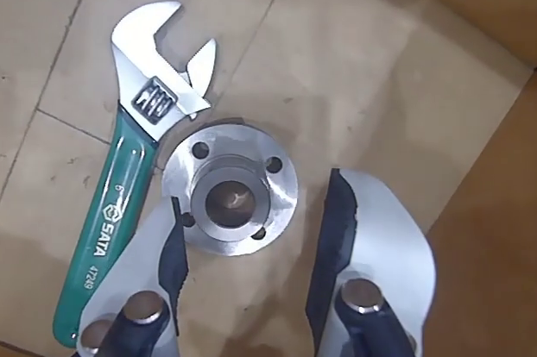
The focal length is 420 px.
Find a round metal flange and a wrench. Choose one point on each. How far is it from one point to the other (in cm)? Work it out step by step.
Round metal flange: pixel (232, 179), depth ≈ 16.1 cm
Wrench: pixel (159, 94), depth ≈ 15.7 cm
Difference in the image plane ≈ 4.2 cm
Depth difference = 16.1 - 15.7 = 0.4 cm
Straight-line distance = √(difference in the image plane² + depth difference²) = √(4.2² + 0.4²) = 4.2 cm
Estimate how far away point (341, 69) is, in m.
0.163
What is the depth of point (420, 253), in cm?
9.2
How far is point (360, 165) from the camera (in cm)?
17.6
